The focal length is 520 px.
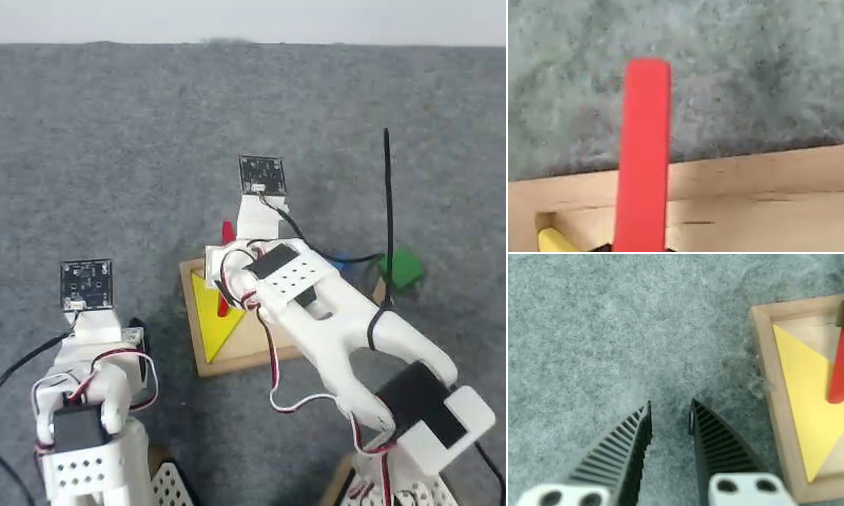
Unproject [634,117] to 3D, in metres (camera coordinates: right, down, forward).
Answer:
(-0.009, -0.002, 0.117)

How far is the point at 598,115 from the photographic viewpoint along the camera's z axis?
15.3 centimetres

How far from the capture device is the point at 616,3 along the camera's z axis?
15.5 centimetres

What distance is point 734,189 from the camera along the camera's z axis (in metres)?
0.133

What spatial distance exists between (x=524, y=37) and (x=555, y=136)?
0.103ft

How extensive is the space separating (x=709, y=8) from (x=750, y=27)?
0.013m

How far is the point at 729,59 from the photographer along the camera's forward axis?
0.145m

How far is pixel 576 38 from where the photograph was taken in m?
0.157

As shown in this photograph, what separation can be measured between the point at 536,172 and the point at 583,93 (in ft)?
0.092

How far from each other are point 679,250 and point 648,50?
57mm

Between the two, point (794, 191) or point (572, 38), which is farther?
point (572, 38)

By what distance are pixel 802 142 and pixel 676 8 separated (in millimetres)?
51

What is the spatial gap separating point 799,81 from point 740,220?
3.9 centimetres

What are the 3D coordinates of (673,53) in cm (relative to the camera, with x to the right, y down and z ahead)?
(-0.1, -2.0, 14.9)

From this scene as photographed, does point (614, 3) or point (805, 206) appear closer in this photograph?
point (805, 206)

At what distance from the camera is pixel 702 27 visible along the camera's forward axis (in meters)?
0.148

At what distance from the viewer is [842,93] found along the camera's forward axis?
13.6 centimetres

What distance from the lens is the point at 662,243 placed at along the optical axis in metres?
0.108

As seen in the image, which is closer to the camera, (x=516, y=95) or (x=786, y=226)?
(x=786, y=226)

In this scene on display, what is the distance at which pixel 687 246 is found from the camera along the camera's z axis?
142 millimetres

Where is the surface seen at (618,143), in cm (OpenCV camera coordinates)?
(-1.6, 0.5, 15.1)
